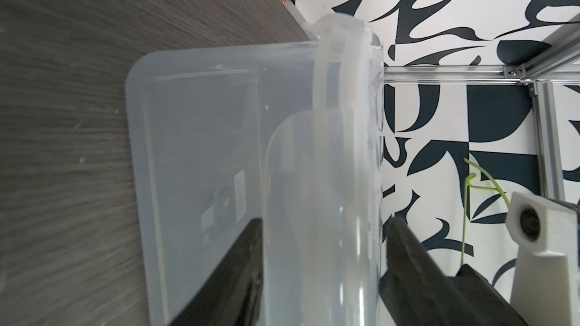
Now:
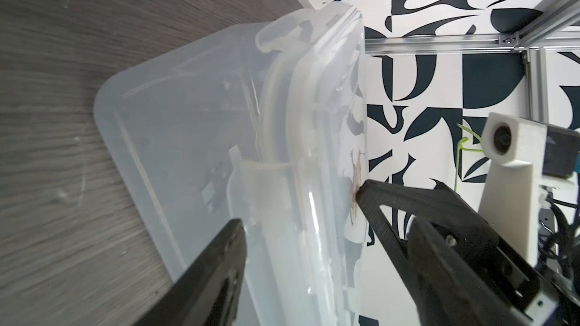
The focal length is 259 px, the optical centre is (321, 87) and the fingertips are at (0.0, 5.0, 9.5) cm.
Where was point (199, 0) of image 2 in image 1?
[191, 24]
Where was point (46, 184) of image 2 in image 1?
out of view
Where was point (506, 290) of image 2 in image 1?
out of view
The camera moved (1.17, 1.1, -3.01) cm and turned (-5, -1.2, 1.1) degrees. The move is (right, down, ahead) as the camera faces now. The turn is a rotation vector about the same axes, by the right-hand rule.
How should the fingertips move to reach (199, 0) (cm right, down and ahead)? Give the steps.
Same point in image 1: (191, 24)
Lens distortion: small
Without the rotation = (191, 24) rotated by (5, 1.2, -1.1) degrees = (193, 3)
Shift in x = 193 - 199 = -6 px, too small to triangulate
Estimated depth: about 18.6 cm
Right of the camera: about -8.8 cm
Down from the camera: about -5.9 cm
From the fingertips = (right, down, depth) - fingertips = (-8.8, -5.9, 18.6) - (0.0, 5.0, 9.5) = (-8.8, -10.9, 9.1) cm
Would the fingertips close on that exact spot? no
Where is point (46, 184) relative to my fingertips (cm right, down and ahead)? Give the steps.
Same point in image 1: out of view, so can't triangulate
Estimated depth: about 10.3 cm
Right of the camera: about -11.0 cm
Down from the camera: about 3.7 cm
From the fingertips = (right, down, depth) - fingertips = (-11.0, 3.7, 10.3) - (0.0, 5.0, 9.5) = (-11.0, -1.3, 0.8) cm
Would the fingertips close on that exact spot? no
